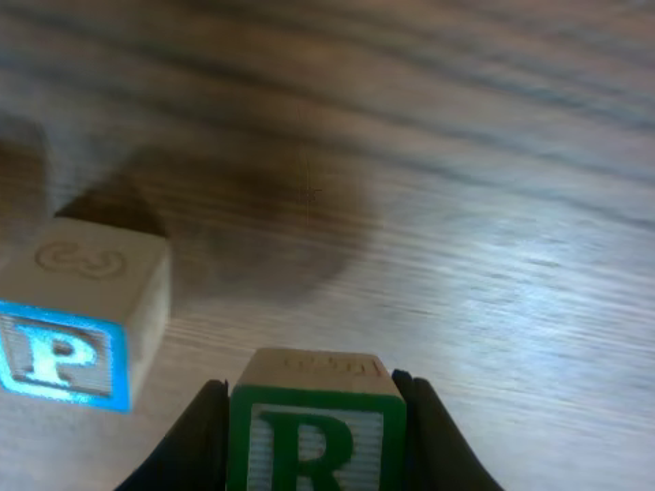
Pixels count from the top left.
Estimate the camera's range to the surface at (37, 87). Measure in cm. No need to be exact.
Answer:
I'd estimate 9 centimetres.
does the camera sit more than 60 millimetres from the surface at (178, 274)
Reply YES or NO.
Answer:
YES
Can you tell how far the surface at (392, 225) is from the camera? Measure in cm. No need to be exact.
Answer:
Depth: 10 centimetres.
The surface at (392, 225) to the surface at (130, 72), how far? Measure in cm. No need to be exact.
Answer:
Around 6 centimetres, point to point.
